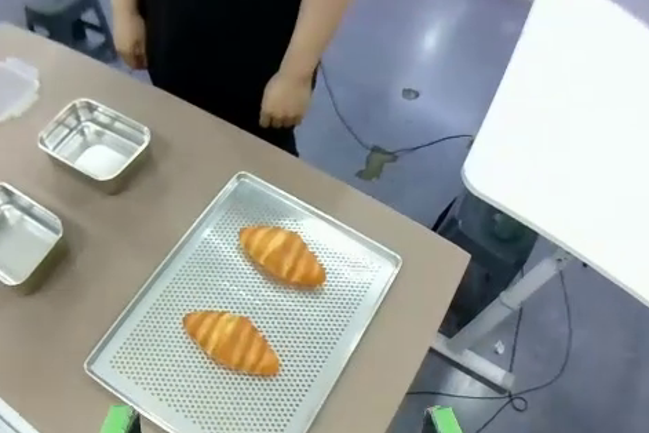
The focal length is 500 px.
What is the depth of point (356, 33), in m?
2.35
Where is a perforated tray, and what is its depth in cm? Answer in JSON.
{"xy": [186, 359], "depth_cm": 68.1}
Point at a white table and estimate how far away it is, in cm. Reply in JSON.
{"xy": [587, 138], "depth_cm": 96.0}
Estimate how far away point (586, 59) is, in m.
1.11
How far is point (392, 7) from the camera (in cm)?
248.6
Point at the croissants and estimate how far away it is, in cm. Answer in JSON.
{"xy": [233, 341], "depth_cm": 65.1}
